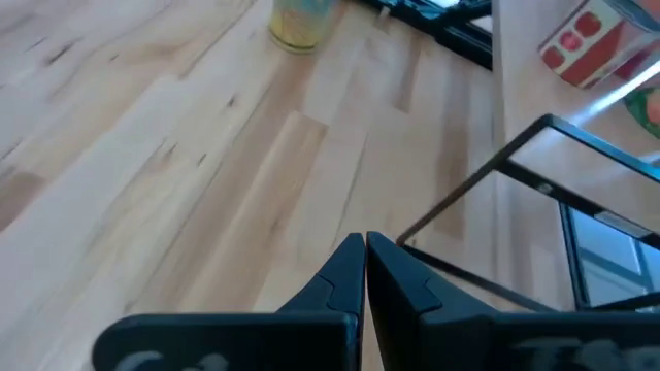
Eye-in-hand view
When listing objects in order starting from the image's left edge, does the yellow-green can at column 301, row 17 come before or after the gripper?
Options: after | before
before
To drag the red-labelled can at column 608, row 30 away from the yellow-green can at column 301, row 17, should I pull it rightward in the picture?
Options: no | yes
yes
